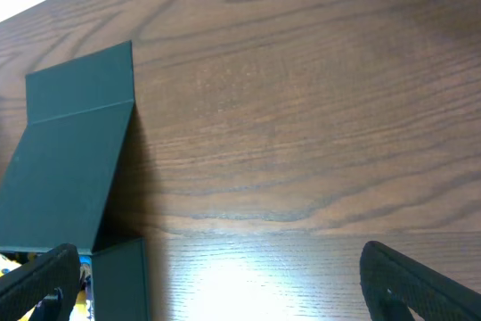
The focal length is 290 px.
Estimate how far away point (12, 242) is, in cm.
32.4
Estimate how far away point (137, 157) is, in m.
0.35
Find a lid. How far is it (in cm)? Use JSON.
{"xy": [44, 213], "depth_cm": 32.5}
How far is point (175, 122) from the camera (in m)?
0.33
